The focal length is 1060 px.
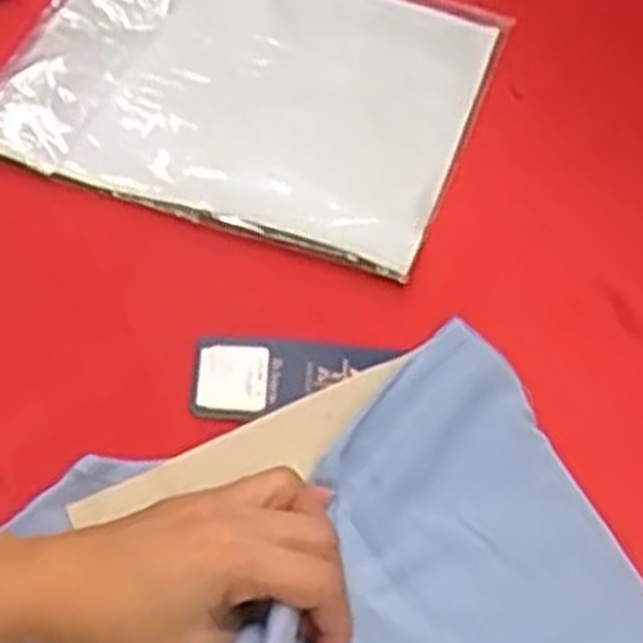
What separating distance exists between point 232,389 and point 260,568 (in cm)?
12.3

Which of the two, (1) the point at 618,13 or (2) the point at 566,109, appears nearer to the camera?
(2) the point at 566,109

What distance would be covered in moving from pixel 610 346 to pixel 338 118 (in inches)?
7.61

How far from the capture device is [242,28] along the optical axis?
25.37 inches

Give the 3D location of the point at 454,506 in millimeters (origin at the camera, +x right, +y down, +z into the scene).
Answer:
(57, 81, 464)

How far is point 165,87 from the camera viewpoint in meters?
0.624

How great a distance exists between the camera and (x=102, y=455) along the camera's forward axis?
46.8 cm

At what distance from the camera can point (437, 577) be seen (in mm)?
445

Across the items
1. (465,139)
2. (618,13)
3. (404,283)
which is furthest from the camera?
(618,13)

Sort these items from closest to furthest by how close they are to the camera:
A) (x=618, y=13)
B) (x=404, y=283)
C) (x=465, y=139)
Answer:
(x=404, y=283) < (x=465, y=139) < (x=618, y=13)

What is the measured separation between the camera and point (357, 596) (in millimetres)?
436

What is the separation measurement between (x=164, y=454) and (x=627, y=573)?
20.8 centimetres

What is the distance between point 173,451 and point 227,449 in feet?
0.081

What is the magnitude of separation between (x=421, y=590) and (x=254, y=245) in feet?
0.649

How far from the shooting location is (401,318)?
1.728 feet

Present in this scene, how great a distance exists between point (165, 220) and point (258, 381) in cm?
10.7

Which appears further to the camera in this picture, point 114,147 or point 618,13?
point 618,13

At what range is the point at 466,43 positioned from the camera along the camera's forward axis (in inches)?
25.43

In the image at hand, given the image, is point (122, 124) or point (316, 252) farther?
point (122, 124)

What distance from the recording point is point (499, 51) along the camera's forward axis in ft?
2.119

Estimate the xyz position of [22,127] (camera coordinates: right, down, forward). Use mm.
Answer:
(-164, -107, 581)

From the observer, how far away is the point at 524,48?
0.649 m

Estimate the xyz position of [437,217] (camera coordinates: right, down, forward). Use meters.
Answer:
(0.060, -0.054, 0.563)
